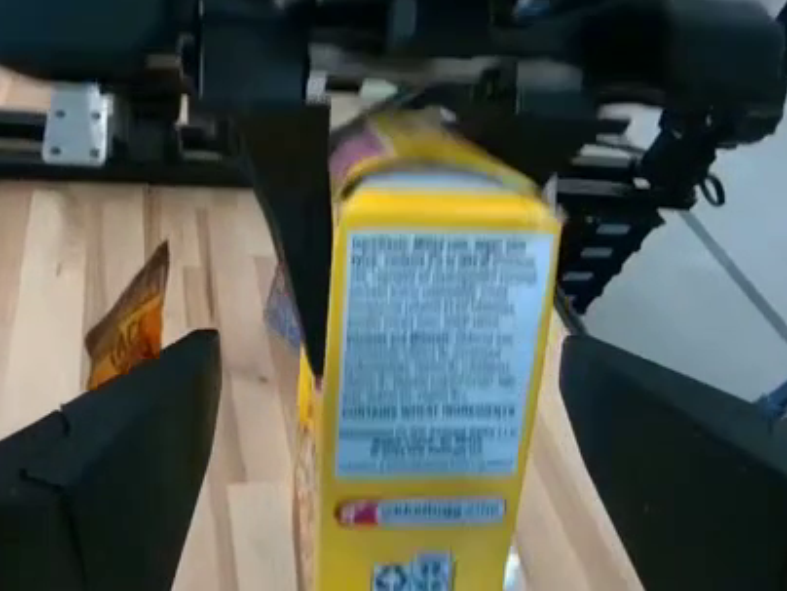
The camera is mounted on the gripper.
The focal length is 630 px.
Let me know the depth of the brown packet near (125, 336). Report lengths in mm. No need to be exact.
349
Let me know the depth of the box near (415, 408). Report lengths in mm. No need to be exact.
119
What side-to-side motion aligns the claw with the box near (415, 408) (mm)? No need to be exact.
5 to the right
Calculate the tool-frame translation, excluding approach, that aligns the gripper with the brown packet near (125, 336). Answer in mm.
128 to the left, 110 down
